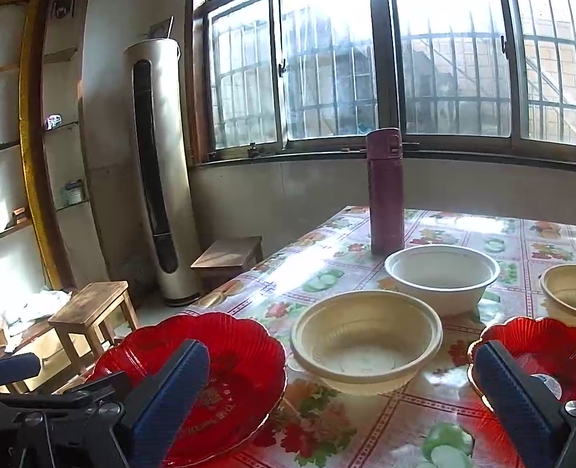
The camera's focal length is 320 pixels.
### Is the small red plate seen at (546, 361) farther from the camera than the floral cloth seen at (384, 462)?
Yes

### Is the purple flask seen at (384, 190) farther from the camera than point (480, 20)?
No

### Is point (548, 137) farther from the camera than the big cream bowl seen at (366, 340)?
Yes

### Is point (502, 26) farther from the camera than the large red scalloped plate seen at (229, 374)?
Yes

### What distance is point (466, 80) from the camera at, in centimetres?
127.1 cm from the camera.

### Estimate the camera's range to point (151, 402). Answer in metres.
Looks like 0.075 m.

